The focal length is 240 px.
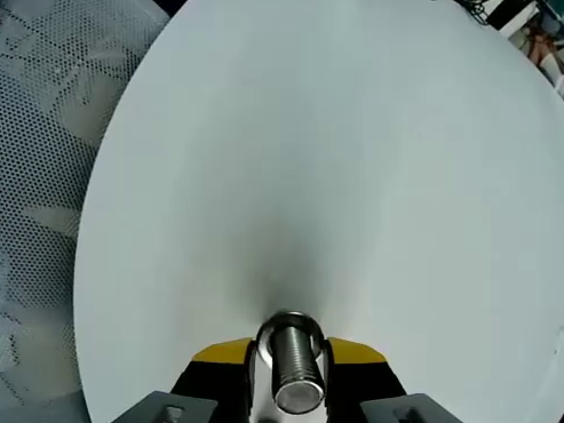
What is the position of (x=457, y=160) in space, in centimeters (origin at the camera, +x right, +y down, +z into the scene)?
(13.7, -4.3, 15.1)

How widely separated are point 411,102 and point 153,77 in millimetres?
203

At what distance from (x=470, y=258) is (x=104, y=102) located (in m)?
0.337

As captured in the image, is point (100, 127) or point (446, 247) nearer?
point (446, 247)

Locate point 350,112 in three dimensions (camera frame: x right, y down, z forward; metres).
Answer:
(0.047, -0.069, 0.152)

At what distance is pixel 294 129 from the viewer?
14.9 cm

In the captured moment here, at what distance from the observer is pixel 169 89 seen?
0.152 meters

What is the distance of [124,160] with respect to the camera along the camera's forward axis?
14.5cm

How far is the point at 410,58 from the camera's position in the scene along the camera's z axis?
0.162 metres

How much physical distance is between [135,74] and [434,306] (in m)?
0.298

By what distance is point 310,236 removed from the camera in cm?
14.1

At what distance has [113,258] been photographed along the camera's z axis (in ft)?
0.448

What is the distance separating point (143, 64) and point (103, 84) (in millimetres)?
44

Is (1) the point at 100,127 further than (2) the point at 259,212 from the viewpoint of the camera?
Yes

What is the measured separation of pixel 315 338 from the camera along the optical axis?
0.114 meters

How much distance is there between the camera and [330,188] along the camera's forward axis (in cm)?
14.5

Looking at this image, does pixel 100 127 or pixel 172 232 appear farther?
pixel 100 127

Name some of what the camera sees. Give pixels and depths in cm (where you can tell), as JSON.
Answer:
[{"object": "round white table", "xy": [354, 165], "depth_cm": 14.7}, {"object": "silver ring", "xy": [267, 343]}, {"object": "threaded steel stud", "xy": [295, 373], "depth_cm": 7.3}]
